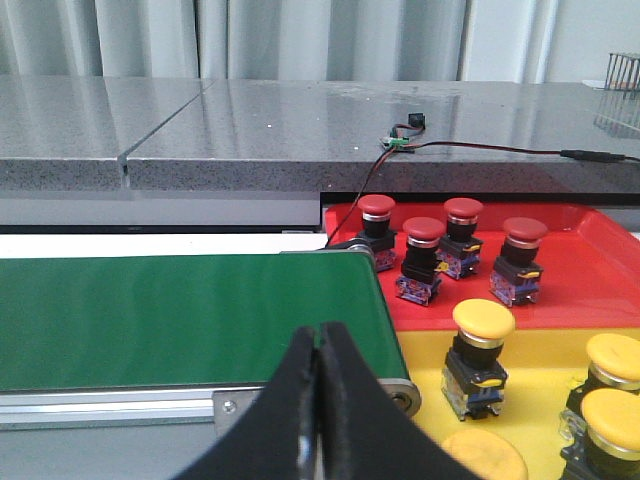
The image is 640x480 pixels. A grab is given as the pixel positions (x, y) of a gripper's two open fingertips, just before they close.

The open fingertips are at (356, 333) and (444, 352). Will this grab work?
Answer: No

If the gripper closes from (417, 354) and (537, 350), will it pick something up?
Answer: Yes

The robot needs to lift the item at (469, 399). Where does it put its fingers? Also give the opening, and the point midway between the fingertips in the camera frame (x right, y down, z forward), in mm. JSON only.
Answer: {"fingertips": [[432, 342], [527, 364]], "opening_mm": 60, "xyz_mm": [107, 82, 328]}

